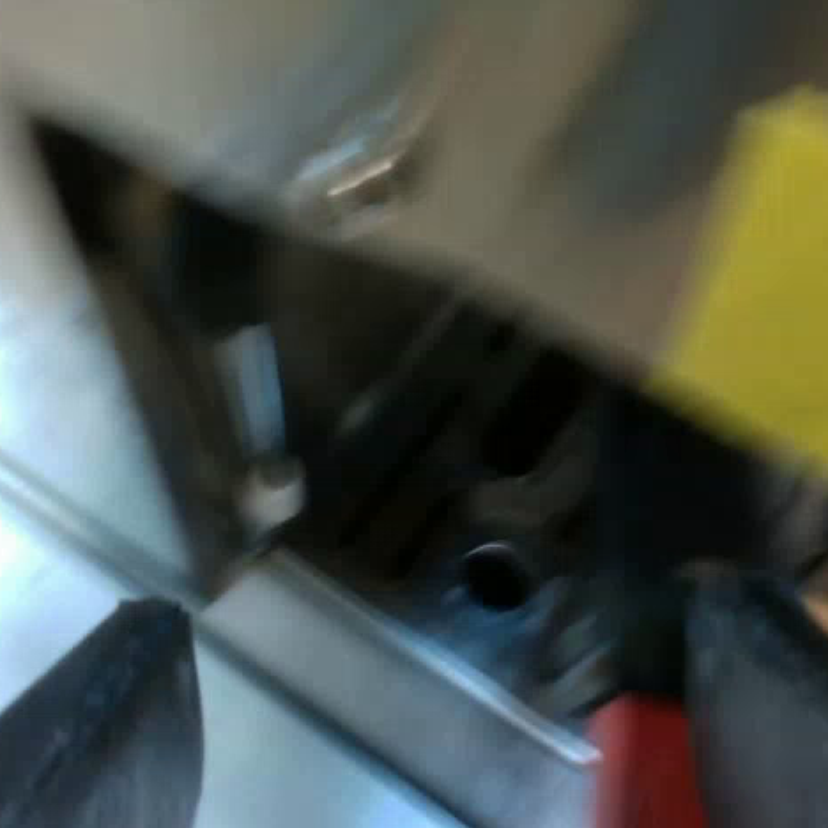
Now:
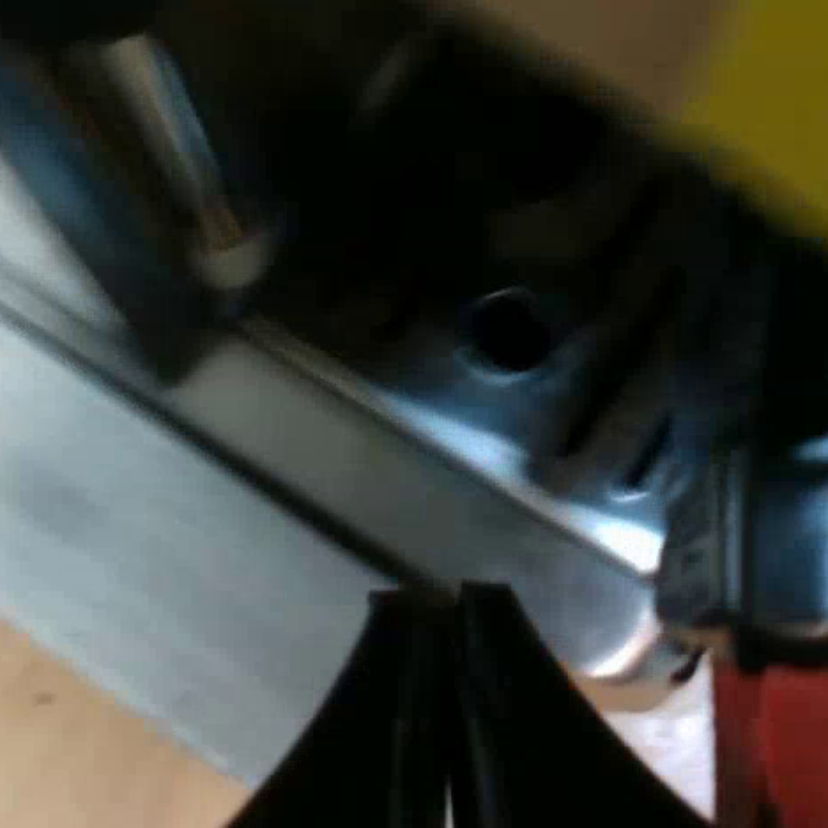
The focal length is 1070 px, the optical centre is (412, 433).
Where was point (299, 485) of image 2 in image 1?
[315, 698]
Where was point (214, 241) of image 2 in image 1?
[276, 481]
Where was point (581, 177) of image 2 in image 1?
[553, 460]
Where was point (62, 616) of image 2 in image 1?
hidden
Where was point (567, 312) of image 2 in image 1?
[543, 564]
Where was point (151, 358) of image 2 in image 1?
[201, 579]
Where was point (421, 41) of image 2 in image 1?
[429, 352]
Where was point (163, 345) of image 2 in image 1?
[212, 569]
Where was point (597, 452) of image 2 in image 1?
[570, 680]
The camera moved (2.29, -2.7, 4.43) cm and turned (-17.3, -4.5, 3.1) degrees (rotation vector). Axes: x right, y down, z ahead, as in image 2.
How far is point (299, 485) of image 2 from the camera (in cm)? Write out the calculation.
In image 1: (315, 698)
Lens distortion: small
Corrected for the turn = (315, 698) rotated by (17.3, 4.5, -3.1) degrees = (407, 372)
Disparity in y = 372 − 485 = -113 px
Pixels from centre = 372 − 433 = -61 px
Depth = (focal length × move down − pixels from centre × move ahead) ÷ disparity = (1070 × (-2.7) − (-61) × 4.43) ÷ (-113) = (-2889 − (-270.23)) ÷ (-113) = -2618.77 ÷ (-113) = 23.2 cm
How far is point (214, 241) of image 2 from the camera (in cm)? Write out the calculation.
In image 1: (276, 481)
Lens distortion: small
Corrected for the turn = (276, 481) rotated by (17.3, 4.5, -3.1) degrees = (352, 158)
Disparity in x = 352 − 214 = 138 px
Pixels from centre = 352 − 412 = -60 px
Depth = (focal length × move right − pixels from centre × move ahead) ÷ disparity = (1070 × 2.29 − (-60) × 4.43) ÷ 138 = (2450.3 − (-265.8)) ÷ 138 = 2716.1 ÷ 138 = 19.7 cm
